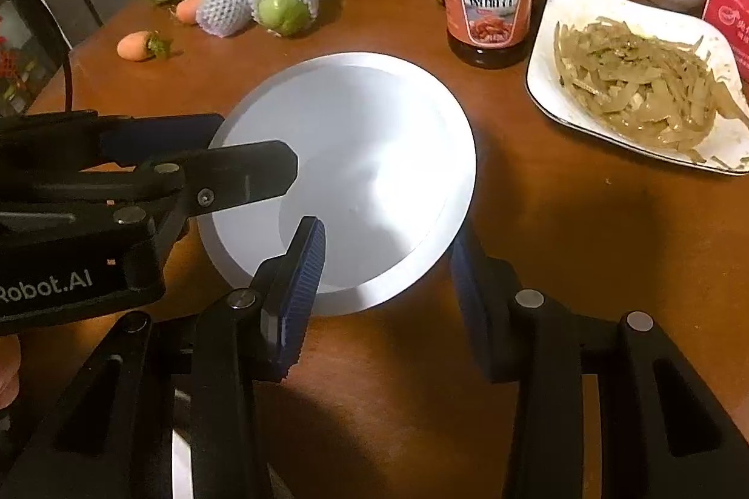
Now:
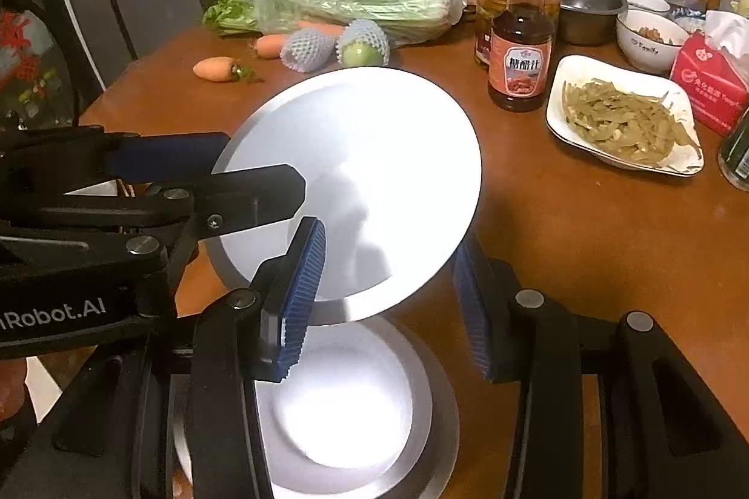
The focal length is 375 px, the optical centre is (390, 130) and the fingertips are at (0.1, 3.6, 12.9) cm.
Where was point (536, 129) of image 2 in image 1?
[518, 95]
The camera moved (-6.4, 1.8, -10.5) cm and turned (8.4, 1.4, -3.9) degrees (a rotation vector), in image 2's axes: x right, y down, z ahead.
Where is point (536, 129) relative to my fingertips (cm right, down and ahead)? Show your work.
In image 1: (518, 95)
Lens distortion: too large to triangulate
Depth by eye ≈ 34.9 cm
Right of the camera ≈ 14.4 cm
Down from the camera ≈ -0.1 cm
Offset = (right, down, depth) - fingertips = (14.4, -0.1, 34.9) - (0.1, 3.6, 12.9) = (14.3, -3.7, 22.0) cm
Would the fingertips close on that exact spot? no
